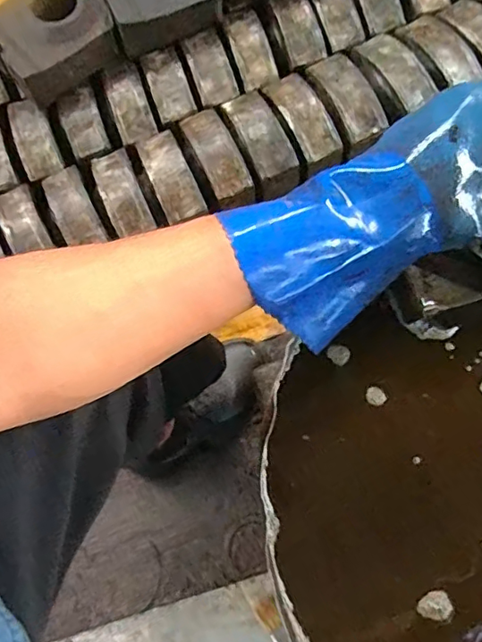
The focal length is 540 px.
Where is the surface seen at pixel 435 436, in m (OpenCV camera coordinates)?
(0.267, 0.159, 0.752)

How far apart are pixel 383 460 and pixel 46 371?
23.56 inches

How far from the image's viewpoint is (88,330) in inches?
11.66

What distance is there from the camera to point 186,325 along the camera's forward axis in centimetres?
32.0

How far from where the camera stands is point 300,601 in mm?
751

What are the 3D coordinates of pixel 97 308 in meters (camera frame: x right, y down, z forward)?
(-0.080, -0.007, 0.296)

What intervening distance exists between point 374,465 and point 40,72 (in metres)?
0.78

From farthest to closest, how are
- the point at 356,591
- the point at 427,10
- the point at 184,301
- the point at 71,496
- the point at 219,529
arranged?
the point at 427,10 > the point at 219,529 > the point at 356,591 > the point at 71,496 > the point at 184,301

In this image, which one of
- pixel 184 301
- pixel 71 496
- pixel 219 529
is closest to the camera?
pixel 184 301

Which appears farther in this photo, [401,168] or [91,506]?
[91,506]

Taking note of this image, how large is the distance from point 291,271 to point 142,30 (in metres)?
0.71

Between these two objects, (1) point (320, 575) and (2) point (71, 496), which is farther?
(1) point (320, 575)

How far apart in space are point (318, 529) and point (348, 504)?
57 mm

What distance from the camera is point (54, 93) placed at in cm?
86.2

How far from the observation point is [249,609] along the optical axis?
0.78 metres

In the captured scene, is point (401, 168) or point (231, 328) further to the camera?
point (231, 328)

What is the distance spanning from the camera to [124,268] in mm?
302

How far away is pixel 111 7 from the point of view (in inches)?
33.22

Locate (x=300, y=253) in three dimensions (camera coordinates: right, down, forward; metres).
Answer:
(0.035, -0.041, 0.323)

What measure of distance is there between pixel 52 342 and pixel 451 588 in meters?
0.62

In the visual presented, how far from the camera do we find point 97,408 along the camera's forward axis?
39.1 cm

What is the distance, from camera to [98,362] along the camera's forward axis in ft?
1.00

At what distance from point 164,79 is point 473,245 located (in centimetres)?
63.7
